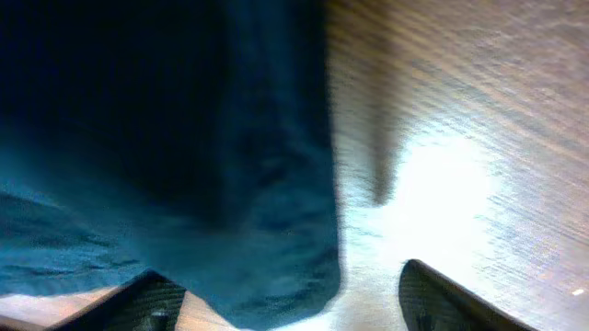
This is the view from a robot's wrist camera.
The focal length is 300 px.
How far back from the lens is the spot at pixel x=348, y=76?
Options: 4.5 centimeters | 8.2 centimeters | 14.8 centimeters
8.2 centimeters
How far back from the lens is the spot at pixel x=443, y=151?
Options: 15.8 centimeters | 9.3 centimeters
9.3 centimeters
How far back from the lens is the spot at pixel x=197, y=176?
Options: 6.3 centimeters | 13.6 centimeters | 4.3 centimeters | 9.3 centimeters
9.3 centimeters
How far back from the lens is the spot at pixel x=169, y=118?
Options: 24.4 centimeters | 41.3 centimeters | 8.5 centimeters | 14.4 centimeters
8.5 centimeters
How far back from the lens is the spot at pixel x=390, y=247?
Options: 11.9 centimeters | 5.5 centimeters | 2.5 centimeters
11.9 centimeters
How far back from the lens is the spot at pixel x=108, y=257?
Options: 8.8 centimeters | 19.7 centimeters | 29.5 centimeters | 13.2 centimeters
13.2 centimeters
